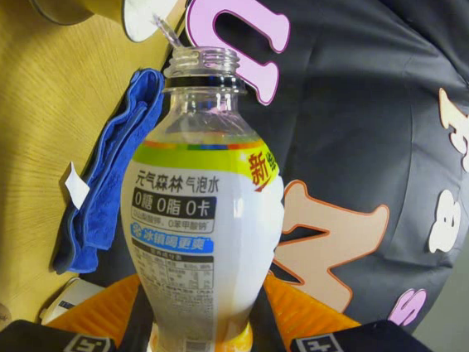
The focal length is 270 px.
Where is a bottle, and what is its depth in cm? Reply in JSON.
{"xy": [202, 181], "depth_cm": 7.5}
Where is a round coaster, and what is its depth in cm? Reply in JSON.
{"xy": [62, 12], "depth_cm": 10.1}
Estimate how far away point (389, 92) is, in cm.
70.6
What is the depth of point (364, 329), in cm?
6.1
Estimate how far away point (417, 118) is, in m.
0.70
